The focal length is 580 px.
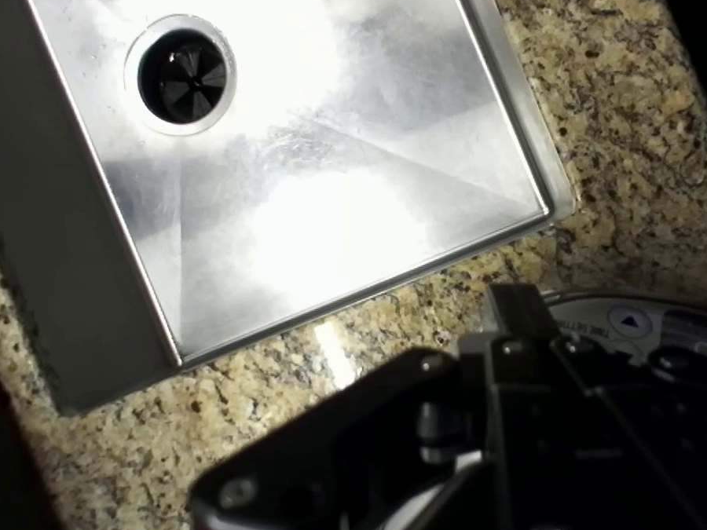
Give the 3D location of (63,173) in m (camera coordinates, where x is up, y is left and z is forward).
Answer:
(0.083, 0.259, 0.542)

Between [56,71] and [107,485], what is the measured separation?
15.60 inches

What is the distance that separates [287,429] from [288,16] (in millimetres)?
505

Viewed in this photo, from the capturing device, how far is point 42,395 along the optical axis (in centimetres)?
43.0

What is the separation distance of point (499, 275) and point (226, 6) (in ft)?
1.23

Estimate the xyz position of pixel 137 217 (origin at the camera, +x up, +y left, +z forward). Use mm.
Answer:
(46, 206, 577)

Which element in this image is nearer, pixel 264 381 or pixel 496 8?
pixel 496 8

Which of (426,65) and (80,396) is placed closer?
(80,396)

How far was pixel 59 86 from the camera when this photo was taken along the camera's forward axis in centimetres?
58.2

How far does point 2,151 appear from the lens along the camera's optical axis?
1.583 feet

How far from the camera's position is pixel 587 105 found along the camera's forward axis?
0.34m

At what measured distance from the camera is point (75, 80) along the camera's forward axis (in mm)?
584

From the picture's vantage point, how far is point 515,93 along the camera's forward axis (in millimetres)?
484

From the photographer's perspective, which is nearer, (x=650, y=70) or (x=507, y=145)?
(x=650, y=70)

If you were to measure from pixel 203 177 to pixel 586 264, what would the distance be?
36.6 cm

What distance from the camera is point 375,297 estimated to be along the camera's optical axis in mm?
378

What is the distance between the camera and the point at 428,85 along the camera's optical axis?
1.664 ft

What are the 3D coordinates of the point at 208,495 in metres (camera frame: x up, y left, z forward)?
(-0.034, 0.021, 0.086)

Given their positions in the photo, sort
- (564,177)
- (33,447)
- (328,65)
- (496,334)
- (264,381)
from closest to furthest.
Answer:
(496,334), (564,177), (264,381), (33,447), (328,65)

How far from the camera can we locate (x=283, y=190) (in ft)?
1.78

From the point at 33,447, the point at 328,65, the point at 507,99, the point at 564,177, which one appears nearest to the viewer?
the point at 564,177

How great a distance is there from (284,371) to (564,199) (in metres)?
0.23

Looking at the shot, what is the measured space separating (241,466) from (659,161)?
0.33 m
